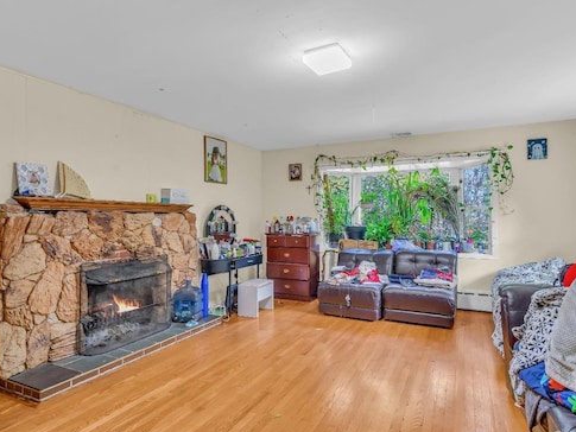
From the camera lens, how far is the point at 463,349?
127 inches

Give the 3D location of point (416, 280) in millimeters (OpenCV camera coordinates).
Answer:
(1645, 826, 4268)

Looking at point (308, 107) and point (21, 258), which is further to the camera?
point (308, 107)

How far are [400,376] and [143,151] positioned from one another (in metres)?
3.44

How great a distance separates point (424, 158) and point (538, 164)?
1367mm

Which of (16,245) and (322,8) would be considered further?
(16,245)

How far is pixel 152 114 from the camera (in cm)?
393

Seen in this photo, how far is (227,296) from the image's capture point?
4.52 meters

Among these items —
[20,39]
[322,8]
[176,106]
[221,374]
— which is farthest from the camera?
[176,106]

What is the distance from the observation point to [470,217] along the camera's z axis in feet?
15.5

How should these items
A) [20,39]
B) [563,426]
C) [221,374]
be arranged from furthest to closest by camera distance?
[221,374] > [20,39] > [563,426]

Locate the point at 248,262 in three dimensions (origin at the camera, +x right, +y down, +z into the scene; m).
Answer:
(-0.55, 0.67, 4.80)

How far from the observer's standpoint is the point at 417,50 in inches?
94.0

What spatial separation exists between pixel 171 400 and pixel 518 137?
486 centimetres

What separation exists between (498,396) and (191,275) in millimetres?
3280

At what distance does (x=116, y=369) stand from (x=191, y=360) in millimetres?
605

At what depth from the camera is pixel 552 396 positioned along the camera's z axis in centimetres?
160

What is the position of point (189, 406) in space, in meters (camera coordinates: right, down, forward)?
(-0.67, 1.30, 2.32)

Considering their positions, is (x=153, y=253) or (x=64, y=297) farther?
(x=153, y=253)

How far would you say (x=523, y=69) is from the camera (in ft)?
8.81

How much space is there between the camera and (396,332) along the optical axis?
3733 millimetres

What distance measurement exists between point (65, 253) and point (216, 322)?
1.79m

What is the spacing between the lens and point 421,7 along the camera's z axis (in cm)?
189
